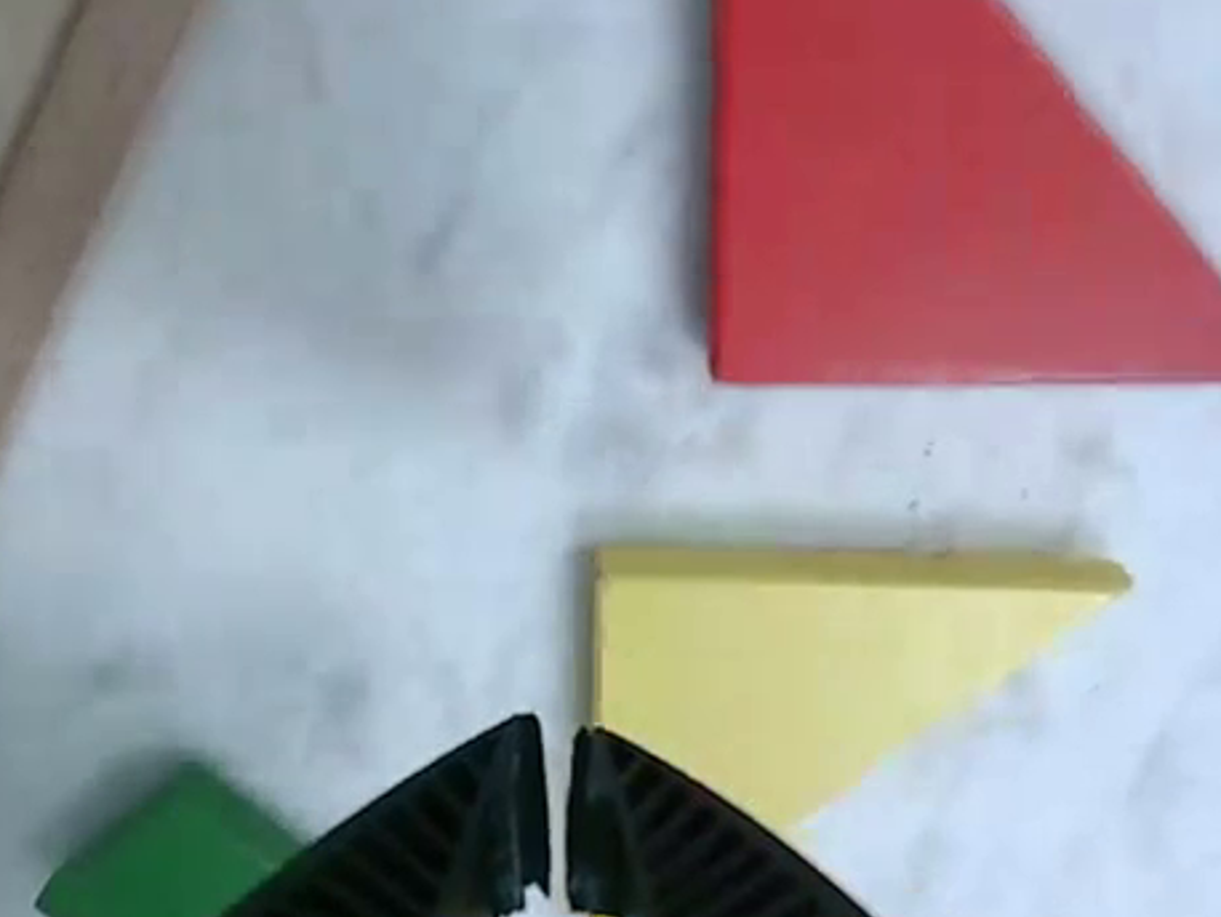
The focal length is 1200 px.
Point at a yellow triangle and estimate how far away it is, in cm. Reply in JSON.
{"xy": [809, 686], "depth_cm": 15.6}
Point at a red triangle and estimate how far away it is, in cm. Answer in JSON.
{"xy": [926, 219], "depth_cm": 13.0}
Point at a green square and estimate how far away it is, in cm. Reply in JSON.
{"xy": [166, 873], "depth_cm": 17.0}
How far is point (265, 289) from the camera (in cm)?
14.3
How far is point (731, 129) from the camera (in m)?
0.13
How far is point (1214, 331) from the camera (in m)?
0.14
